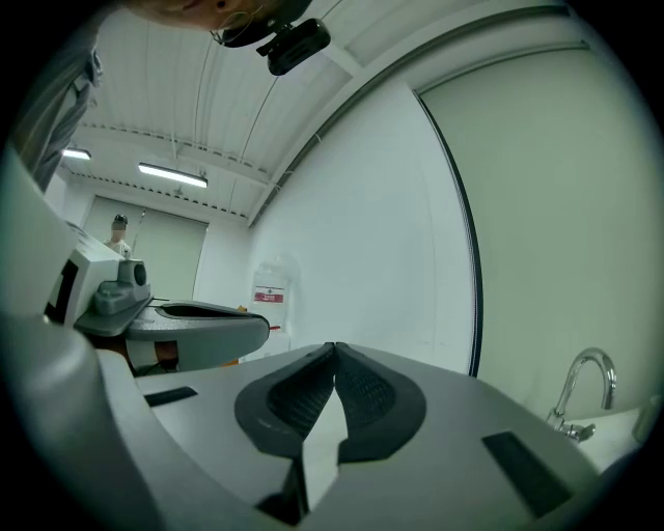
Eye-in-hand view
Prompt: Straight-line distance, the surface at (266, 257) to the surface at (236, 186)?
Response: approximately 1.86 m

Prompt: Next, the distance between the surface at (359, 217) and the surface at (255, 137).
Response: approximately 2.04 m

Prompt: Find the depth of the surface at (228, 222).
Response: approximately 3.57 m

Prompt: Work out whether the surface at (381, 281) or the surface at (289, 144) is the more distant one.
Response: the surface at (289, 144)

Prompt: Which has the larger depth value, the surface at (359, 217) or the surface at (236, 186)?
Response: the surface at (236, 186)

